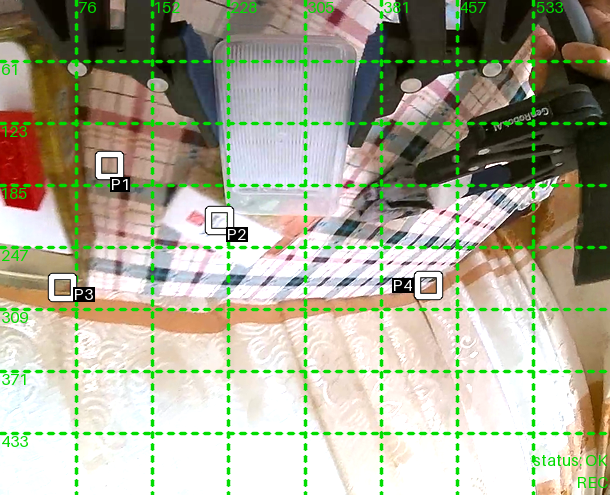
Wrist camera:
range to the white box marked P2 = 7.1 inches
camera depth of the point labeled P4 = 22.7 inches
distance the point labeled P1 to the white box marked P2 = 3.4 inches
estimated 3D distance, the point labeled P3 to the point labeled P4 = 24.4 inches
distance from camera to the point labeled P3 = 6.7 inches
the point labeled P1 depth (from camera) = 5.9 inches
